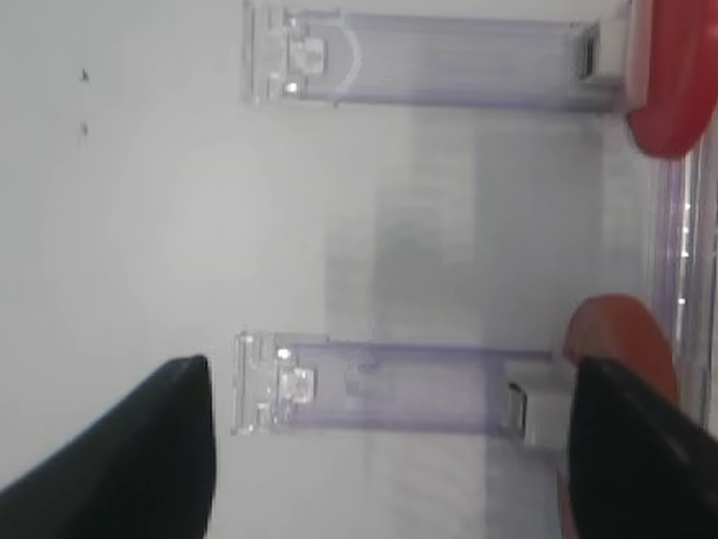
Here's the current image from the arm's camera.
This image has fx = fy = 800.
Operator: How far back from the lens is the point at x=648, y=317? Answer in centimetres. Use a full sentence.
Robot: In this image, the depth of the point at x=648, y=317 is roughly 24.9 centimetres.
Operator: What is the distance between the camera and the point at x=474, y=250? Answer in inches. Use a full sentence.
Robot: The point at x=474, y=250 lies at roughly 12.6 inches from the camera.
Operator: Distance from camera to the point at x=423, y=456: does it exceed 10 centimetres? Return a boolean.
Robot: true
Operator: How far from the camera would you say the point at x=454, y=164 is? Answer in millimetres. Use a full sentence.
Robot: Looking through the camera, the point at x=454, y=164 is about 316 millimetres away.
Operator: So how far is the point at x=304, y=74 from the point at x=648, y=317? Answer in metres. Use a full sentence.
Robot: The real-world distance between the point at x=304, y=74 and the point at x=648, y=317 is approximately 0.158 metres.
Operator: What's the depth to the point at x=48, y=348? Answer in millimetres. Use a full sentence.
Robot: Measured from the camera, the point at x=48, y=348 is 327 millimetres away.
